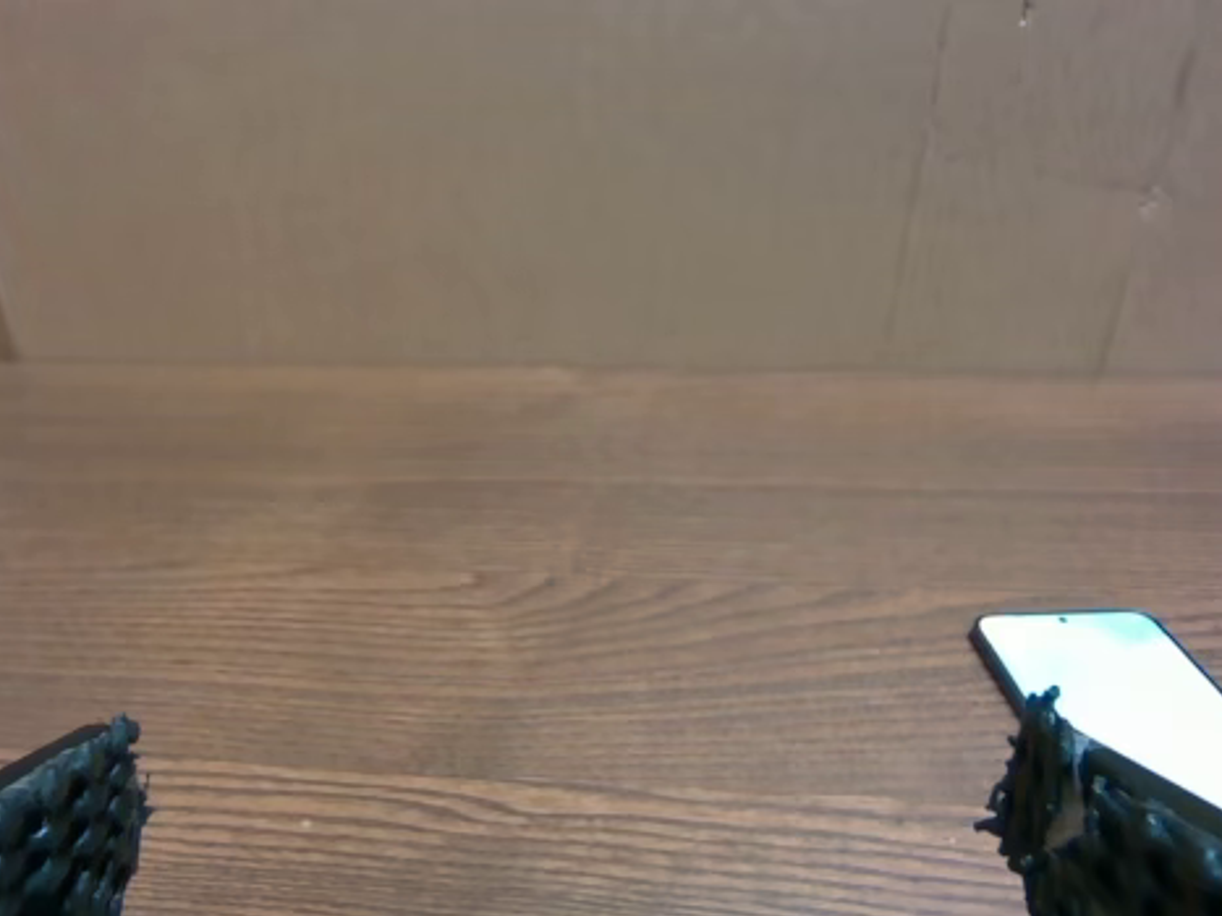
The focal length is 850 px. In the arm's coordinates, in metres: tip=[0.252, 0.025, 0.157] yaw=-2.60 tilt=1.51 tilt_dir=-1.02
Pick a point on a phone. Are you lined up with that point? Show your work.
Phone: pixel (1139, 697)
Going straight down, the gripper lands: below the image
Error right in the image ≈ 0.217 m
Error up in the image ≈ 0.167 m
Image right, in the arm's axes = (cos(yaw), sin(yaw)) = (cos(-2.60), sin(-2.60)) = (-0.857, -0.516)
Image up, in the arm's axes = (-sin(yaw), cos(yaw)) = (0.516, -0.857)
Move = error right × image right + error up × image up = 0.217 × (-0.857, -0.516) + 0.167 × (0.516, -0.857) = (-0.100, -0.255) m
New position = tip + move = (0.252, 0.025) + (-0.100, -0.255) = (0.152, -0.230) m
Distance to move = √((-0.100)² + (-0.255)²) = 0.274 m
Lined up (within 0.02 m)? 0.274 ≥ 0.02, so no
